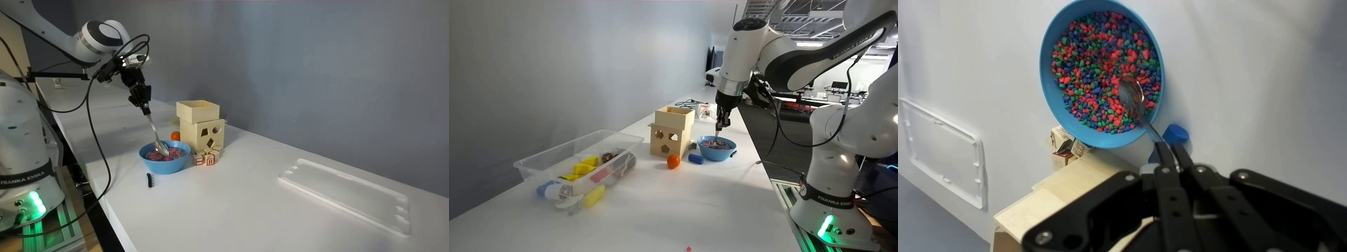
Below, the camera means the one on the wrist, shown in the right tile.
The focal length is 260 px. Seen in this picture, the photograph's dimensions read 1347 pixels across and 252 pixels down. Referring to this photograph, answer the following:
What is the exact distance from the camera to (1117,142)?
1.086 feet

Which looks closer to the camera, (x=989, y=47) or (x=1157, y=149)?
(x=1157, y=149)

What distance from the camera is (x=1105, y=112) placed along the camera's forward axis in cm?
35.2

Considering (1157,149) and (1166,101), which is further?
(1166,101)

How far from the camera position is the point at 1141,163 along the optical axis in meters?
0.393

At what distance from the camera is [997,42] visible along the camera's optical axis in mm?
473

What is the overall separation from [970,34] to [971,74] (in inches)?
3.21

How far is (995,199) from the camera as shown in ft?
2.116

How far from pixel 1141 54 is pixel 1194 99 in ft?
0.289

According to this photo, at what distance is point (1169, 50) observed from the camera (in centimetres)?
32.1

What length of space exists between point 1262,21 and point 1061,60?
242 mm

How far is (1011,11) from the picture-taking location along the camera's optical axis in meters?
0.432

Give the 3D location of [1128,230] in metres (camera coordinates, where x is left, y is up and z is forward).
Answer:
(-0.002, -0.048, 0.119)

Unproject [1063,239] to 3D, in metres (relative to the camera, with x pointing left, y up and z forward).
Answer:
(0.020, -0.037, 0.085)

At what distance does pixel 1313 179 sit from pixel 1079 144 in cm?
30.7

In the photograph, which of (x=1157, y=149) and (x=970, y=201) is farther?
(x=970, y=201)

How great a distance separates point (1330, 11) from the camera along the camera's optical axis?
0.238 metres

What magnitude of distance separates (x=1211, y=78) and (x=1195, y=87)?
23 mm

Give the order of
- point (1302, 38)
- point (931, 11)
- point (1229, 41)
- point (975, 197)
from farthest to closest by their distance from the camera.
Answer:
point (975, 197), point (931, 11), point (1229, 41), point (1302, 38)

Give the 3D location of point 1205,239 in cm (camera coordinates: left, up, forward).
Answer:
(-2.7, -3.7, 8.5)

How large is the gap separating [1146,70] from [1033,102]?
0.258 meters

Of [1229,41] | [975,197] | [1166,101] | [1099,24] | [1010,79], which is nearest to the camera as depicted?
[1229,41]

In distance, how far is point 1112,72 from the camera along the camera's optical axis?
1.109 ft
